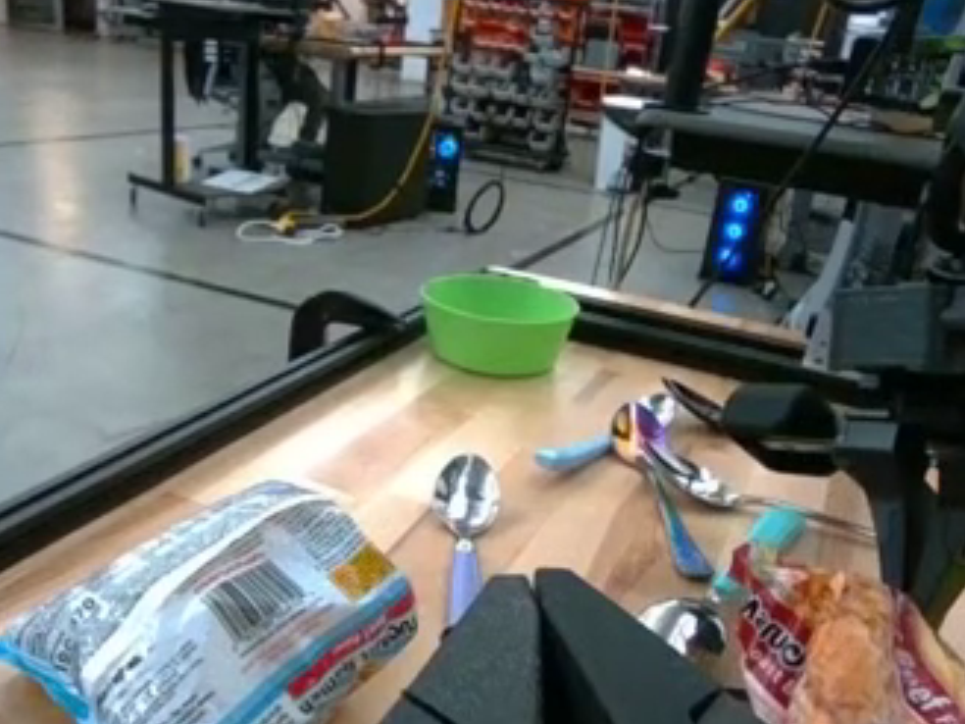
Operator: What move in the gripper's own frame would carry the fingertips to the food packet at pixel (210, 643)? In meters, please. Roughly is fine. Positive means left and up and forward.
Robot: 0.08, -0.11, 0.16
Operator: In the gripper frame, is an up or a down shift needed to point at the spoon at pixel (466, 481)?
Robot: down
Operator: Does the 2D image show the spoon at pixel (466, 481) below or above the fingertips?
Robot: above
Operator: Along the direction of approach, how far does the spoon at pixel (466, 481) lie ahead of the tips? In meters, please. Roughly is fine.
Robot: 0.37
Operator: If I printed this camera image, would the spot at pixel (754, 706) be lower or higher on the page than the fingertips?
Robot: lower
